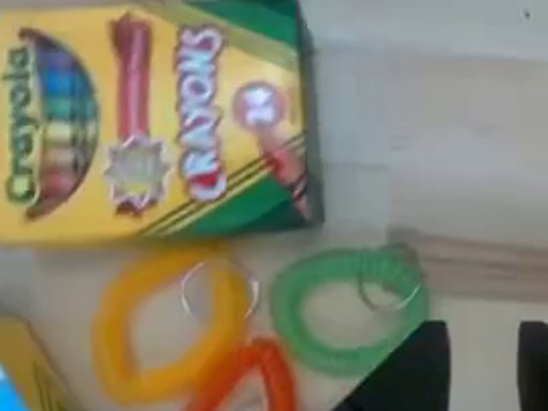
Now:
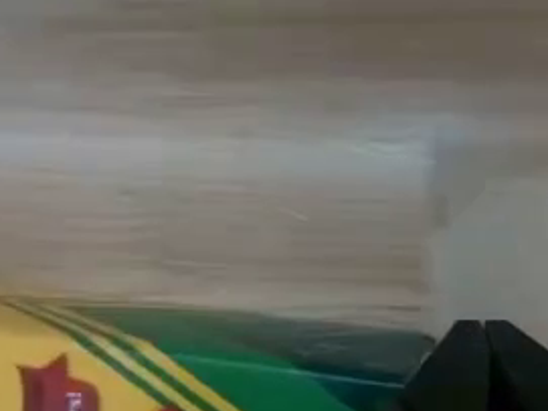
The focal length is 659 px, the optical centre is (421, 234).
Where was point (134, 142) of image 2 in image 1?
out of view
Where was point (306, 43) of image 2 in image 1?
out of view
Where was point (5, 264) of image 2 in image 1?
out of view
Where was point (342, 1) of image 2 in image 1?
out of view
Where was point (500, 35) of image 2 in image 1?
out of view
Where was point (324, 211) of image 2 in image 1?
out of view
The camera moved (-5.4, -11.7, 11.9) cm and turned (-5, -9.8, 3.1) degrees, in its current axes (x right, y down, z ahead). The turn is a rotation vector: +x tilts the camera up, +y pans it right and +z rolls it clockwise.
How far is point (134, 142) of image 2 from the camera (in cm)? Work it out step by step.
Same point in image 1: out of view, so can't triangulate
Depth by eye: about 12.3 cm
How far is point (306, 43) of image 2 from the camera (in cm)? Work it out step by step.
Same point in image 1: out of view, so can't triangulate
Depth by eye: about 11.9 cm
